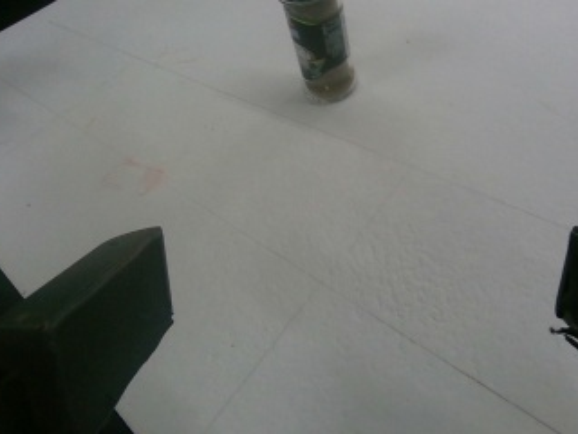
Q1. From the camera, how far is the spice jar near (320, 49)? Give it in inches. Answer in a sentence. If something is missing from the image, reply "N/A".
A1. The spice jar near (320, 49) sits about 10.0in away.

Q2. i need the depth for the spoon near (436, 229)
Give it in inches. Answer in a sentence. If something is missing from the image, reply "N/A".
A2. N/A

Q3. does the point at (277, 122) exceed 19in in distance from the camera
(yes/no)
A3. No.

